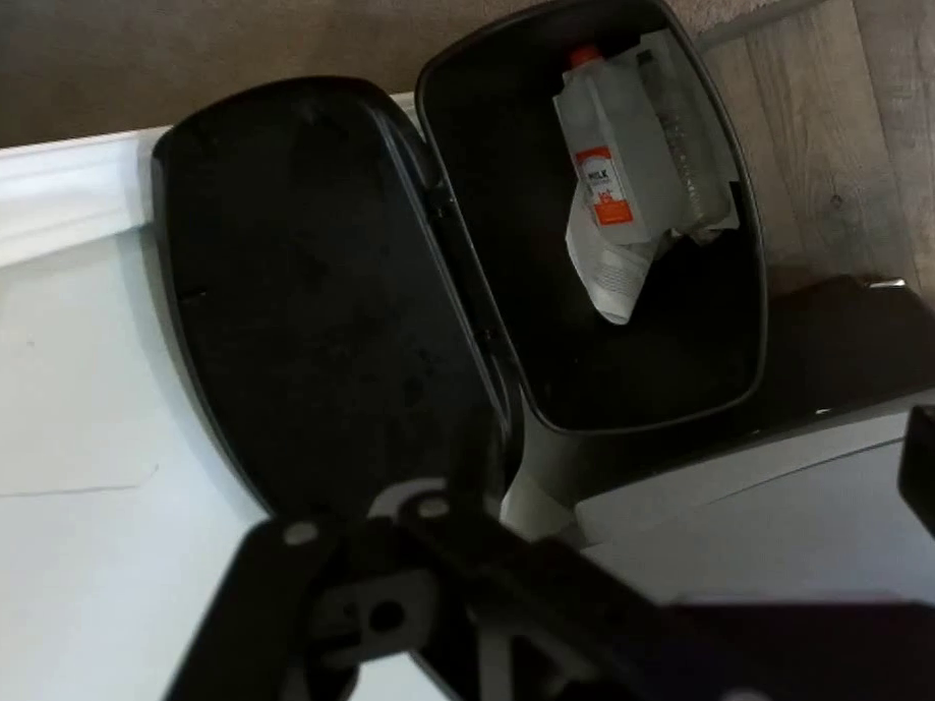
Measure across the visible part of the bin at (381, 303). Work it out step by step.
Real size: about 36.1 cm
Opposite edges: (415, 94), (519, 451)
Size in the image = sqrt((519 - 415)^2 + (451 - 94)^2) = 372 px
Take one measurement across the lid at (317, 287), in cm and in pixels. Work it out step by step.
Real size: about 32.5 cm
Opposite edges: (245, 93), (391, 482)
Size in the image = sqrt((391 - 245)^2 + (482 - 93)^2) = 415 px
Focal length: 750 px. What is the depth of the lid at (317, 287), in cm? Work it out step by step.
Depth = focal length * real size / size in the image = 750 * 32.5 / 415 = 58.7 cm
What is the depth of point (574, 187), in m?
0.996
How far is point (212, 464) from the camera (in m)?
0.496
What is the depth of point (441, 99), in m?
0.720
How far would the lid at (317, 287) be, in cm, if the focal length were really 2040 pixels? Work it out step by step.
Depth = focal length * real size / size in the image = 2040 * 32.5 / 415 = 159.8 cm
